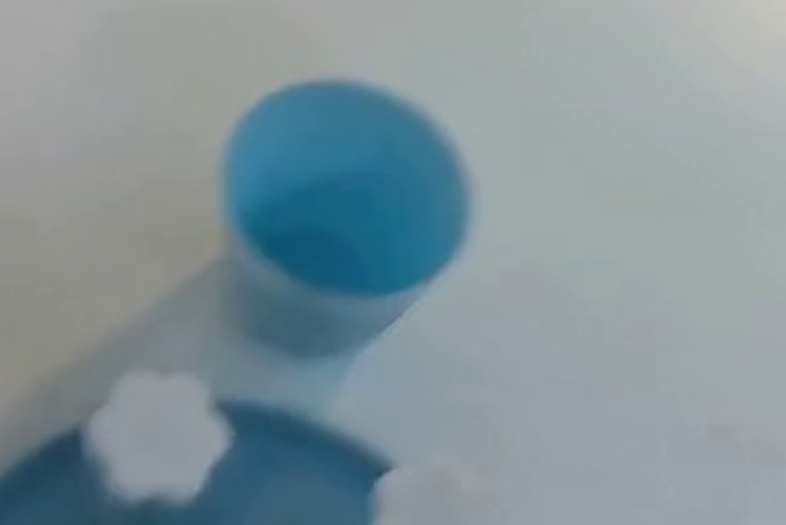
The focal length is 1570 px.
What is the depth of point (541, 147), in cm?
62.5
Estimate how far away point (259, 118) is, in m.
0.503
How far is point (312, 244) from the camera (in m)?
0.543
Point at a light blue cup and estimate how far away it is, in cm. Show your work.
Location: (343, 178)
Edge pixels: (347, 82), (347, 348)
Apparent size = 348 − 82 = 266 px
Actual size ≈ 9.1 cm
Distance from the camera = focal length × actual size / apparent size = 1570 × 9.1 / 266 = 53.7 cm
